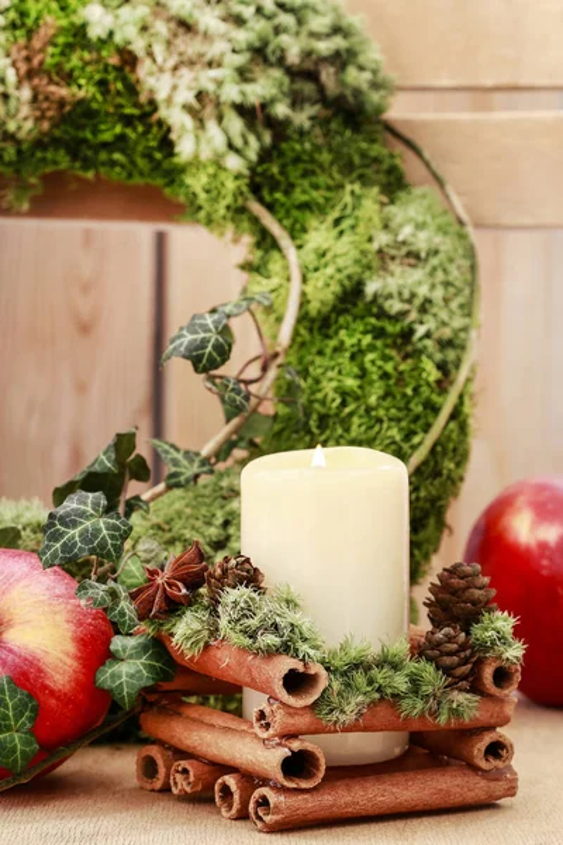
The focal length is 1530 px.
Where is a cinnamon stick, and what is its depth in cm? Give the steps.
Position in the image: (379, 796)
Endpoints: (249, 810), (517, 779)
Span in pixels = sqrt((517 - 249)**2 + (810 - 779)**2) = 270 px
Physical span ~ 9.2 cm
Distance from the camera = focal length * physical span / span in pixels = 1530 * 9.2 / 270 = 52.1 cm
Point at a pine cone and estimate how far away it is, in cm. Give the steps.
Position in the image: (459, 596)
Endpoints: (431, 621), (482, 575)
Span in pixels = sqrt((482 - 431)**2 + (621 - 575)**2) = 69 px
Physical span ~ 2.4 cm
Distance from the camera = focal length * physical span / span in pixels = 1530 * 2.4 / 69 = 53.2 cm
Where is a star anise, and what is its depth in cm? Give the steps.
Position in the image: (171, 583)
Endpoints: (138, 613), (203, 555)
Span in pixels = sqrt((203 - 138)**2 + (613 - 555)**2) = 87 px
Physical span ~ 3.1 cm
Distance from the camera = focal length * physical span / span in pixels = 1530 * 3.1 / 87 = 54.5 cm
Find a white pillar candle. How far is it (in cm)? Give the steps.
Position in the image: (334, 556)
Endpoints: (311, 449), (373, 759)
Span in pixels = sqrt((373 - 311)**2 + (759 - 449)**2) = 316 px
Physical span ~ 11.1 cm
Distance from the camera = focal length * physical span / span in pixels = 1530 * 11.1 / 316 = 53.7 cm
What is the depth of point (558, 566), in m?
0.701
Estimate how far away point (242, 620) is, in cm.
51.7
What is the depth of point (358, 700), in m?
0.511
